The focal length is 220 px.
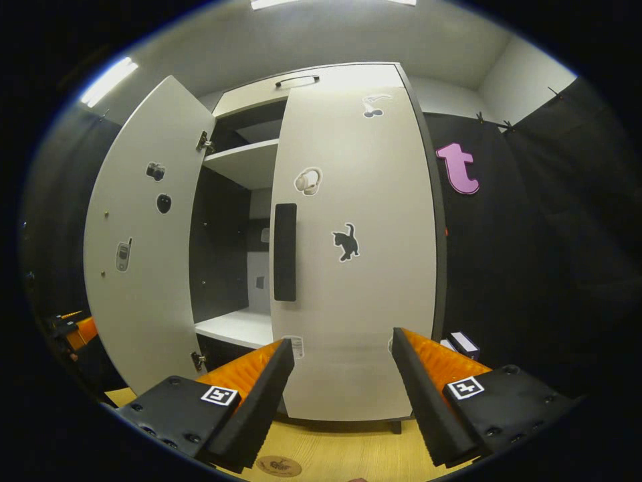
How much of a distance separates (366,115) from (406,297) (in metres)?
0.37

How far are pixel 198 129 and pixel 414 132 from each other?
20.84 inches

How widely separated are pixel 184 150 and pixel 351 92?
0.41m

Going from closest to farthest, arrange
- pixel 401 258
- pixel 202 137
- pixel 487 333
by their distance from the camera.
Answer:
pixel 401 258 → pixel 202 137 → pixel 487 333

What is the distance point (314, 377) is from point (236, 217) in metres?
0.61

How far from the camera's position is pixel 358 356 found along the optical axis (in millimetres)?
285

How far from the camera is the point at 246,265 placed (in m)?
0.77

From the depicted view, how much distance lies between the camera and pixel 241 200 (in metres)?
0.73

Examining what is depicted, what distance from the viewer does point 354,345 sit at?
11.36 inches

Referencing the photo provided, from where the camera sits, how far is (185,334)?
401mm

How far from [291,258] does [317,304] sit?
89mm

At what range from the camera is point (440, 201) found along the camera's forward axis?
0.951ft

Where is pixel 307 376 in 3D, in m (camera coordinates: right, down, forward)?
(-0.028, 0.263, 0.298)

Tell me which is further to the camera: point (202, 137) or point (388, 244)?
point (202, 137)

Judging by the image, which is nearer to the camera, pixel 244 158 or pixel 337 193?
pixel 337 193

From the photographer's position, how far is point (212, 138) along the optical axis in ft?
1.65

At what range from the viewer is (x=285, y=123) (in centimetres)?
36.2

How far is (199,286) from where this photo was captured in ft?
1.63

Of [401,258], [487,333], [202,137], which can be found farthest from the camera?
[487,333]

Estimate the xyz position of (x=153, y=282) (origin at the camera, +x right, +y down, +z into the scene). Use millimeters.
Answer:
(-352, 94, 336)

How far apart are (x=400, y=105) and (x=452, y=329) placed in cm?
88.2

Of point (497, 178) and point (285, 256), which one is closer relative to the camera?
point (285, 256)

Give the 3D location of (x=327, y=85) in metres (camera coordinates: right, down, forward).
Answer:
(0.006, -0.399, 0.361)
